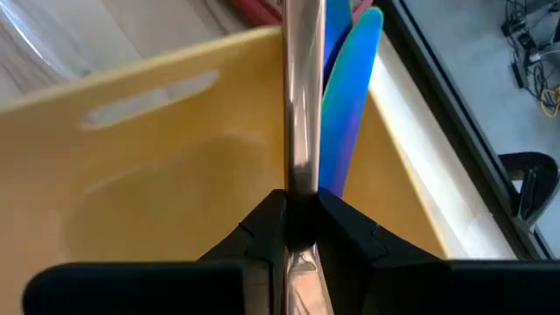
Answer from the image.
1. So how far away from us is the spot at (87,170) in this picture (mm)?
137
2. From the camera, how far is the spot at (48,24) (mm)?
152
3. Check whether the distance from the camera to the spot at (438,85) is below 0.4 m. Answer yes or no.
yes
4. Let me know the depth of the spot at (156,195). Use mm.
148
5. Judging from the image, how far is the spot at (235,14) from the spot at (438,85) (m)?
0.173
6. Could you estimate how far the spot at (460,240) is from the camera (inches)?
9.4
